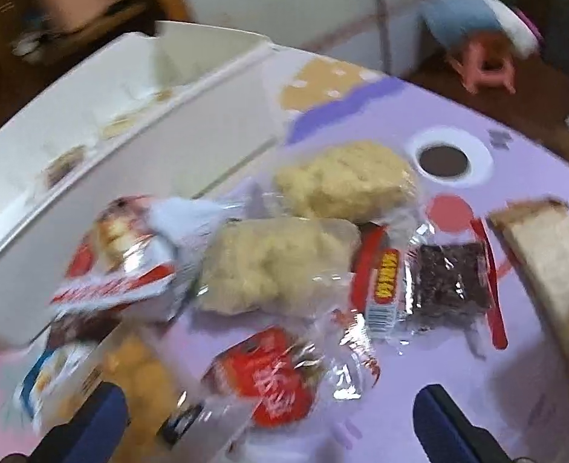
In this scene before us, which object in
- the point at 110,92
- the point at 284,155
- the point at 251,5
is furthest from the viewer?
the point at 251,5

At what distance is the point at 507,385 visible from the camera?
0.521 feet

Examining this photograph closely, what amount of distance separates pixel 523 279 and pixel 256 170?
21.1cm

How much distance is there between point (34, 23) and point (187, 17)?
0.657 meters

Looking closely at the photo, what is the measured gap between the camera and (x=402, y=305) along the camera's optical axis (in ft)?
0.623

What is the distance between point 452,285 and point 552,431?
10.0 cm

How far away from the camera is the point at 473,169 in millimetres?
251

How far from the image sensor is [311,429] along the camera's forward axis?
16.9cm

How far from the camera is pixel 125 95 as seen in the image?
41.7cm

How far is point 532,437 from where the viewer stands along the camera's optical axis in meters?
0.138

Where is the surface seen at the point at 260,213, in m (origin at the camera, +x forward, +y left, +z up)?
(0.266, 0.017, 0.013)

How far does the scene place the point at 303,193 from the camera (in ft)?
0.763

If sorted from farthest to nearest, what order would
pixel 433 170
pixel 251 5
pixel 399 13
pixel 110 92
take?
pixel 399 13 → pixel 251 5 → pixel 110 92 → pixel 433 170

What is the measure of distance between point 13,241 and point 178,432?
163mm

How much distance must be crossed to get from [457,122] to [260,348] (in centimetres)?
24.9

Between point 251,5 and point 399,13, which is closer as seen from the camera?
point 251,5

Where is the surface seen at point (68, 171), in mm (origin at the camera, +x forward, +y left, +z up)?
(334, 219, 69)

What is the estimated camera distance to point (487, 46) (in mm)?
1303

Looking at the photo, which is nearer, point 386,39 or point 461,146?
point 461,146

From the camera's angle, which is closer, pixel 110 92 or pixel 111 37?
pixel 110 92

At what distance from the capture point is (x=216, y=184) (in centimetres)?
29.2

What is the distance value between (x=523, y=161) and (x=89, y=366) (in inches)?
13.17

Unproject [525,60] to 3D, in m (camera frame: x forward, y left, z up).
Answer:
(1.542, -1.289, 0.967)
